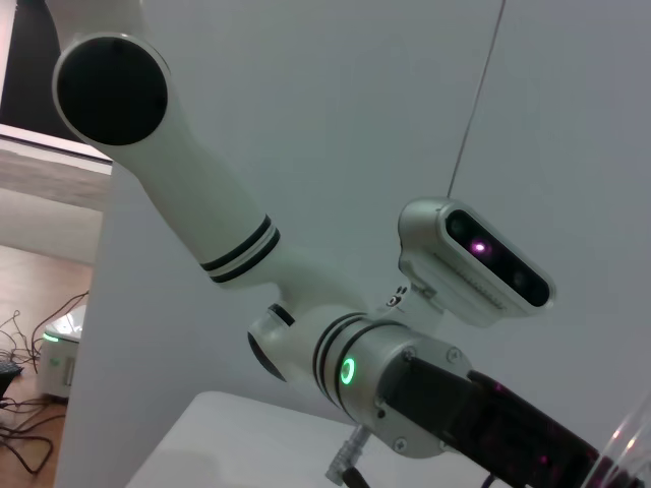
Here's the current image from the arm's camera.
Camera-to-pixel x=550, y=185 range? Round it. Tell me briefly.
Somewhere near 0.69m.
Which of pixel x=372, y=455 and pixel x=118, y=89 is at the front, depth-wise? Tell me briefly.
Closer: pixel x=118, y=89
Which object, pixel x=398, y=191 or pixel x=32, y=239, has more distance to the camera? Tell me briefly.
Pixel x=32, y=239 is more distant.
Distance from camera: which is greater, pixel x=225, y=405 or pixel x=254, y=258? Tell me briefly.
Pixel x=225, y=405, I'd say.
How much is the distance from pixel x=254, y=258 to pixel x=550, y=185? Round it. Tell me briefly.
About 0.41m.
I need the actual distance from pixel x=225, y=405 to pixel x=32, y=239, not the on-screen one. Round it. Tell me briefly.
roughly 3.85m
